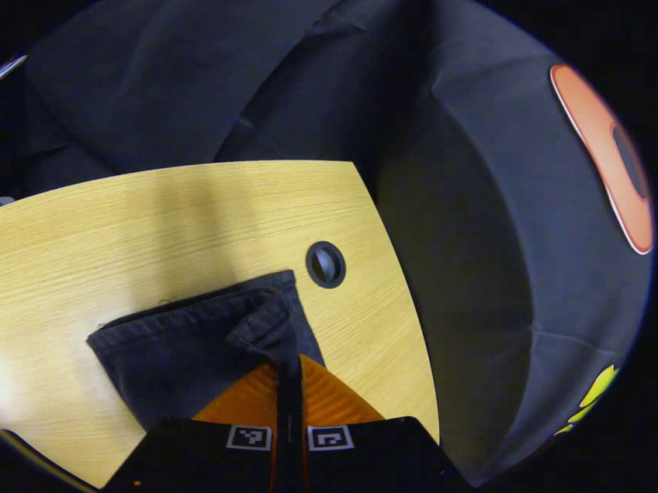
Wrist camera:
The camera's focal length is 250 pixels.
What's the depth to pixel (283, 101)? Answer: Approx. 16.4 in.
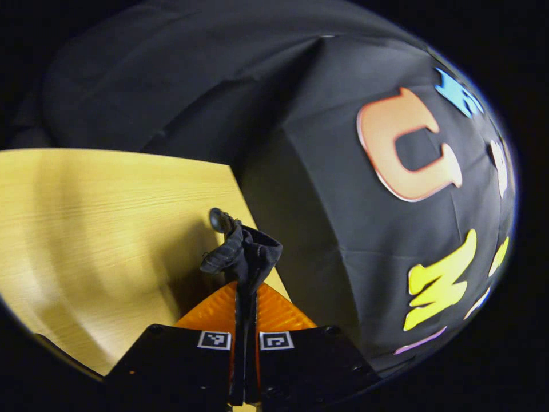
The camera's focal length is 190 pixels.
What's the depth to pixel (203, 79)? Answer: Approx. 14.9 in.
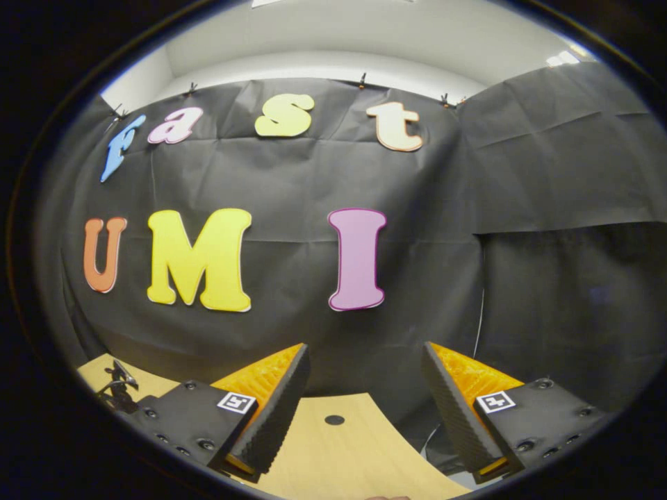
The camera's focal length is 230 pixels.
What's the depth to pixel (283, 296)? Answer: Approx. 22.3 in.
